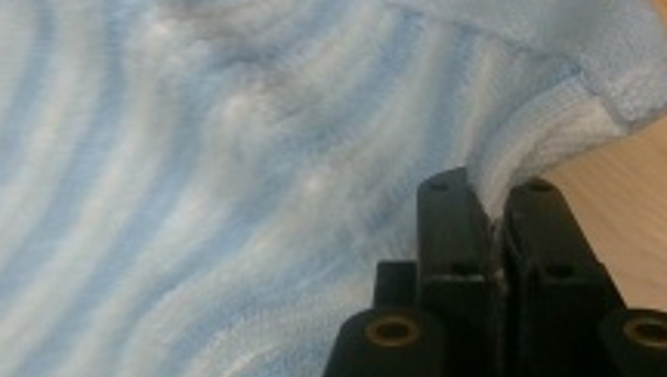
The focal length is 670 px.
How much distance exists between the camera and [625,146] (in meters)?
0.189

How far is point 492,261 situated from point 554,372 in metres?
0.017

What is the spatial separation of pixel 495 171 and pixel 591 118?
0.018 meters

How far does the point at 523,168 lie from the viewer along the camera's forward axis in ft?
0.363

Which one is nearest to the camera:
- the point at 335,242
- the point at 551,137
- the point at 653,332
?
the point at 653,332

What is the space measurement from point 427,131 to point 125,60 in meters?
0.081

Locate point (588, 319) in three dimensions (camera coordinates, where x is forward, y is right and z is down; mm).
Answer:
(74, 29, 15)

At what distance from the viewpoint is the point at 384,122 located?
0.174 metres

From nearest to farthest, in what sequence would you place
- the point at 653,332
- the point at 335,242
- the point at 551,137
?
the point at 653,332, the point at 551,137, the point at 335,242

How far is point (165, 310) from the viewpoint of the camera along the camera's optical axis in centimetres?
17.4

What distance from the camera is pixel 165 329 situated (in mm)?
173

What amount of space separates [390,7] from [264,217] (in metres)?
0.064

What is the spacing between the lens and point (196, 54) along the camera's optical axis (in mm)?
178

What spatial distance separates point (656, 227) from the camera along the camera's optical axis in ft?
0.605

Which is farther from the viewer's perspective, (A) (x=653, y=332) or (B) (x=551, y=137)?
(B) (x=551, y=137)

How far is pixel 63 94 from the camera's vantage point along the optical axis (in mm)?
184

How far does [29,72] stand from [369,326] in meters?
0.145

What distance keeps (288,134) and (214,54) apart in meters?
0.029

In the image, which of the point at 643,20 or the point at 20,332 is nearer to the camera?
the point at 643,20

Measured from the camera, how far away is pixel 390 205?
168 millimetres

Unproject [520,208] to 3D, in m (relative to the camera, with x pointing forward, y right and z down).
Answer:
(0.095, 0.027, 0.003)

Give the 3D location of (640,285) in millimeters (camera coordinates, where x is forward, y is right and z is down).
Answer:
(181, 87, 28)

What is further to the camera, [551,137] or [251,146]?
[251,146]
